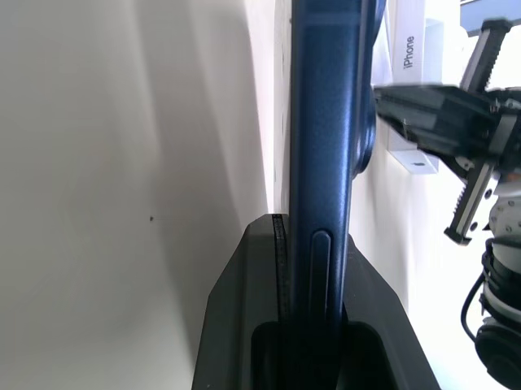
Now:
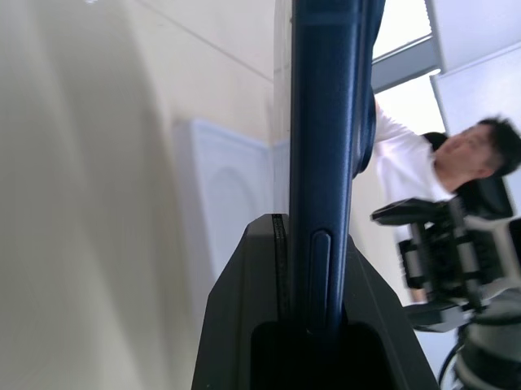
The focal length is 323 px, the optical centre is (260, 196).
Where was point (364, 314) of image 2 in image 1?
on the gripper
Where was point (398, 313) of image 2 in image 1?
on the gripper
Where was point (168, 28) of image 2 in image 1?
out of view
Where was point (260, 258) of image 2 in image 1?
on the gripper
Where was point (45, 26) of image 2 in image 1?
out of view
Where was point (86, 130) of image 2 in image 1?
out of view
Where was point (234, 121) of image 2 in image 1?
out of view
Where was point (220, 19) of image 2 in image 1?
out of view
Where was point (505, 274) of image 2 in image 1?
out of view
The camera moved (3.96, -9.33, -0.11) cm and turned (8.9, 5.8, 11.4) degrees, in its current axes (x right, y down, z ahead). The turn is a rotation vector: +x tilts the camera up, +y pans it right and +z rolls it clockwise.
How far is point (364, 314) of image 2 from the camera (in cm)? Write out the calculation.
Same point in image 1: it moves with the camera, so can't triangulate
Depth by eye ≈ 6.2 cm
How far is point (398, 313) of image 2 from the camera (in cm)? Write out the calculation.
Same point in image 1: it moves with the camera, so can't triangulate
Depth by eye ≈ 6.3 cm
